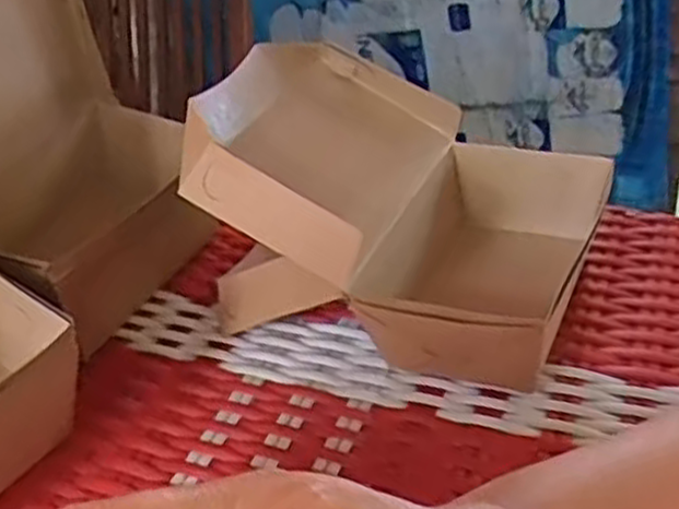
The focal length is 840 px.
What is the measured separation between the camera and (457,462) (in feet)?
1.18

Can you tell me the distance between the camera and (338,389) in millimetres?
404

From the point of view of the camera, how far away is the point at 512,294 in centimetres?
44.2

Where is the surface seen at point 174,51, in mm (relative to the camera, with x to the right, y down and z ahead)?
(-237, -291, 1211)

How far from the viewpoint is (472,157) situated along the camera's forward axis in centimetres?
46.7

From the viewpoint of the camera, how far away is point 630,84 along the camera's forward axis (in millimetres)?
1683

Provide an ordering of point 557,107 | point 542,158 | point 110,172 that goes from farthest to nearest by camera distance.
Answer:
point 557,107, point 110,172, point 542,158

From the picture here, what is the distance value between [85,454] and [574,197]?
0.934ft

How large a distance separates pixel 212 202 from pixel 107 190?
14.4 centimetres

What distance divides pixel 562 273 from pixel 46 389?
0.27m

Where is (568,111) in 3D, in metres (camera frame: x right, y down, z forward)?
(0.471, -0.294, 1.718)

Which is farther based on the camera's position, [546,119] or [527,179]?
[546,119]

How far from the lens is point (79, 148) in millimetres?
494

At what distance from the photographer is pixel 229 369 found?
42.4cm

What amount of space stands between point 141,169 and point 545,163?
23.4 cm

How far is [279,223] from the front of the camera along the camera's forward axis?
0.38 meters

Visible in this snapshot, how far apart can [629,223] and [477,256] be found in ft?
0.31

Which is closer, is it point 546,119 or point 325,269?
point 325,269

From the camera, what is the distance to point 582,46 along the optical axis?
5.287 feet

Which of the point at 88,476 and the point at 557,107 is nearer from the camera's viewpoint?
the point at 88,476

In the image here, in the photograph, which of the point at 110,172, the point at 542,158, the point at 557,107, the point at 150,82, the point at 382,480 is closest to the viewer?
the point at 382,480

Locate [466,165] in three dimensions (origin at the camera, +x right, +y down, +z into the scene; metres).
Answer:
(0.071, -0.050, 0.469)

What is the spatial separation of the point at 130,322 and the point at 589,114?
1.44 m
